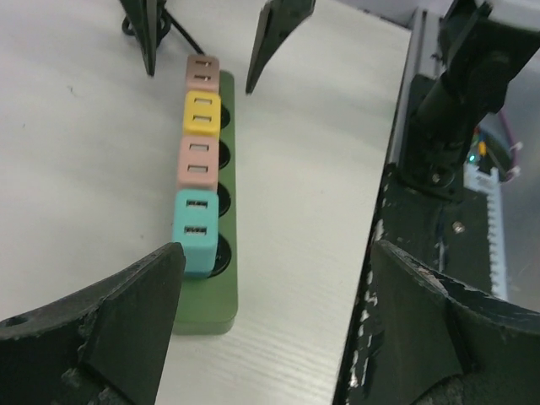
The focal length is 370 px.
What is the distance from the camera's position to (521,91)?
516 mm

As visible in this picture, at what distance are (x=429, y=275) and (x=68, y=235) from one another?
10.14 inches

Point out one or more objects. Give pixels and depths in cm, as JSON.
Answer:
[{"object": "teal plug", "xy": [196, 231], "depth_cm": 21.2}]

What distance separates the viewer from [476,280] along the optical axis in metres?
0.315

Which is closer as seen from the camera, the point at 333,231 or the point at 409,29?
the point at 333,231

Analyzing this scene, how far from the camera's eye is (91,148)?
0.319 m

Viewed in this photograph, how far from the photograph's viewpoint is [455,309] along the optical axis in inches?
3.14

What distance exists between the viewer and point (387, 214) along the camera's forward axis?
1.120 ft

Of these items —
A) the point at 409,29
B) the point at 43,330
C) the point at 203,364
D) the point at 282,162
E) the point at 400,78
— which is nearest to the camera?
the point at 43,330

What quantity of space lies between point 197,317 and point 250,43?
1.132 ft

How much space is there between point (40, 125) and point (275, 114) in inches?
8.57

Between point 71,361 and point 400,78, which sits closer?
point 71,361

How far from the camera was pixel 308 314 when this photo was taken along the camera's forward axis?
274 millimetres

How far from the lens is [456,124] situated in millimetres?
369

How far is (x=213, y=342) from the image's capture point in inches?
9.87

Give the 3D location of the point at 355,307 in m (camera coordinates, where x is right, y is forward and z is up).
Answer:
(0.069, 0.289, -0.084)

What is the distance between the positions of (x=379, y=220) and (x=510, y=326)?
0.916 feet

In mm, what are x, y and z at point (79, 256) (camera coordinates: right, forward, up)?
(-136, 265, -39)
